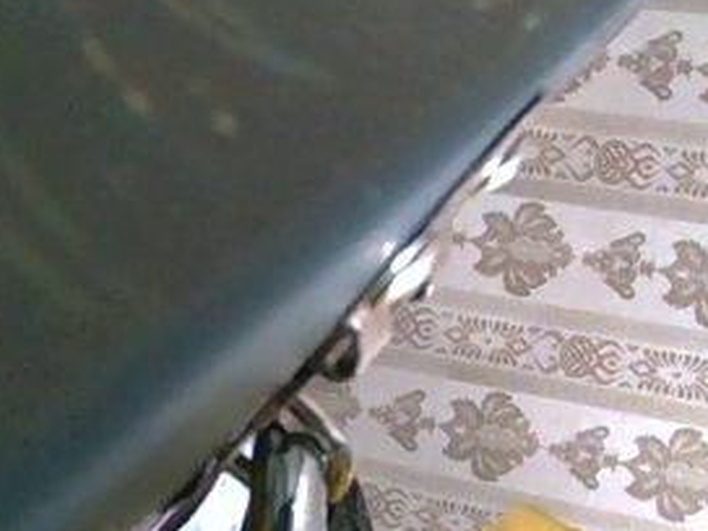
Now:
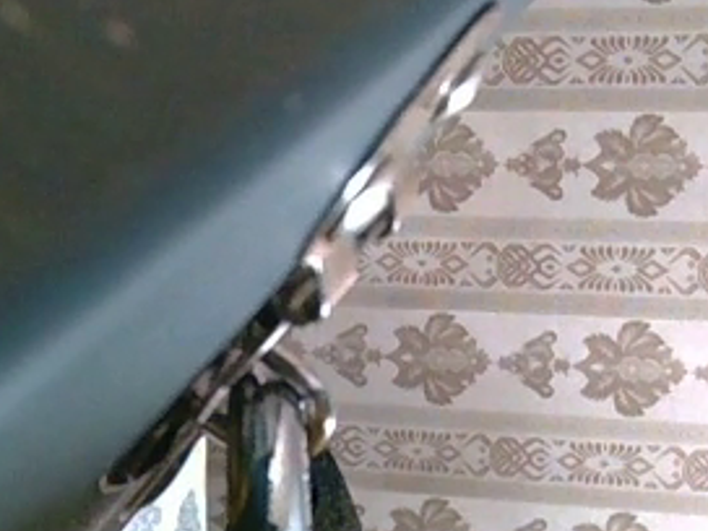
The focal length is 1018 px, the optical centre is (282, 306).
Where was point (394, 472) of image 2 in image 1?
out of view
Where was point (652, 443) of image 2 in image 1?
out of view
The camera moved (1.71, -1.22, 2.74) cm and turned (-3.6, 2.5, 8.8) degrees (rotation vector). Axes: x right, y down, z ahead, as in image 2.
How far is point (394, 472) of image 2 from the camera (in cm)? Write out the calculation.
Same point in image 1: out of view, so can't triangulate
Depth by eye: about 76.2 cm
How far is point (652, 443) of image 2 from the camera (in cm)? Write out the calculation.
Same point in image 1: out of view, so can't triangulate
Depth by eye: about 71.6 cm
